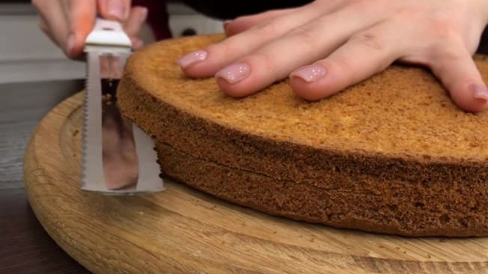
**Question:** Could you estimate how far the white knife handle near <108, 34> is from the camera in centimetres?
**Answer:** roughly 58.7 centimeters

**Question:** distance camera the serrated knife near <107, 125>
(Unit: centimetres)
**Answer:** roughly 51.0 centimeters

